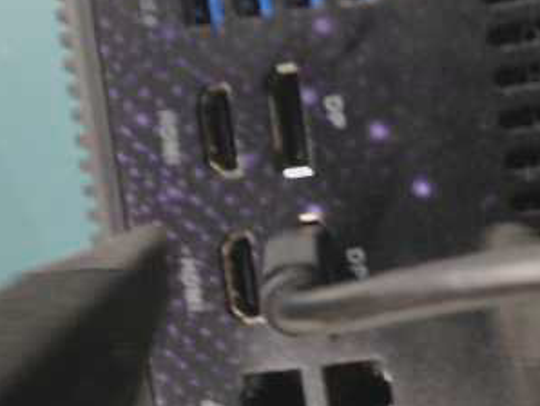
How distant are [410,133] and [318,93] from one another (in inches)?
0.58

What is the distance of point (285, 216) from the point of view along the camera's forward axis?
0.17 meters

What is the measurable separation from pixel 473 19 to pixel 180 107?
45 mm

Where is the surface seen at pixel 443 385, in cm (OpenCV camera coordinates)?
(2.5, 2.7, 17.1)

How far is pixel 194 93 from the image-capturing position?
0.18m

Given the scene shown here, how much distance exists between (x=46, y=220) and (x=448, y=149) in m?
0.21

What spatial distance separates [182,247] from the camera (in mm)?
179

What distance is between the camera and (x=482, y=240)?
0.550ft

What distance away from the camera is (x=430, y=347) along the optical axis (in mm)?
171

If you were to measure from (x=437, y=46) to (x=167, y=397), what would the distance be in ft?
0.22

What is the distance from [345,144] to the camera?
0.563ft

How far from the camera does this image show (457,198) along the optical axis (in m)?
0.17

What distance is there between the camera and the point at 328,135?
172 mm

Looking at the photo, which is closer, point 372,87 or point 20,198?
point 372,87

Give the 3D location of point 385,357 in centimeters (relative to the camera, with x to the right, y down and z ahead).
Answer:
(1.7, 2.3, 17.3)

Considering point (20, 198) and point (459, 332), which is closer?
point (459, 332)

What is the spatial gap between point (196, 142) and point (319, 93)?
0.066 feet

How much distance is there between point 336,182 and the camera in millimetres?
172

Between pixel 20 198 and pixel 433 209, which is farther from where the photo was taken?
pixel 20 198

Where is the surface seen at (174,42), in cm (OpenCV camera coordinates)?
(-1.4, -2.4, 17.7)
